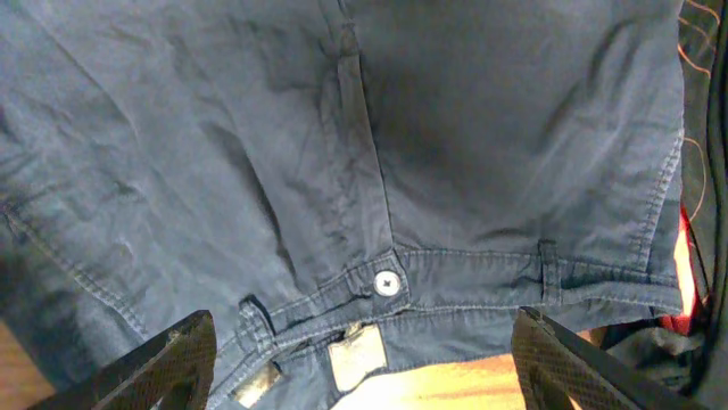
1. Does the ray from the fingers go within 4.6 cm of the cloth at x=266, y=149? Yes or no?
no
2. The distance from the gripper fingertips to the metal button at x=388, y=284 is what? I need it in cm. No need to be exact. Tell me briefly.
It measures 16 cm.
3. depth from camera for the cloth at x=266, y=149
I need it in cm. No need to be exact. Tell me briefly.
That's 25 cm.
